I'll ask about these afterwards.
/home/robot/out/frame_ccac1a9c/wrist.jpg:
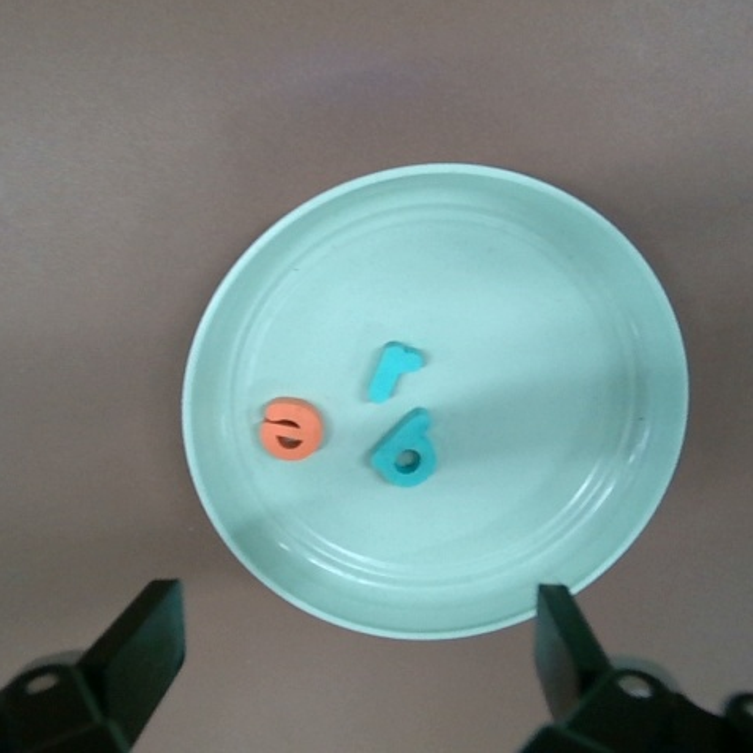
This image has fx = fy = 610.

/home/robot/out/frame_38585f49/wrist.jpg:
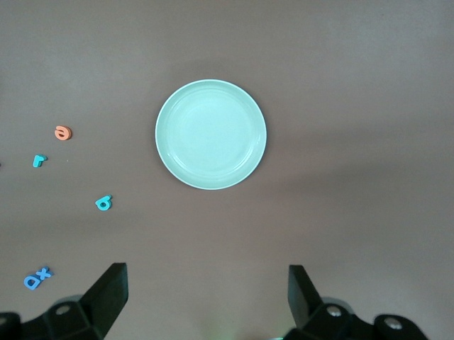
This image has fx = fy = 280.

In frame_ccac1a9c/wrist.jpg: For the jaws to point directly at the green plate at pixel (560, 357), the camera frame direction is up.
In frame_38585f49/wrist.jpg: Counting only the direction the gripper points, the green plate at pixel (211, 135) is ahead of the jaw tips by 35.9 cm.
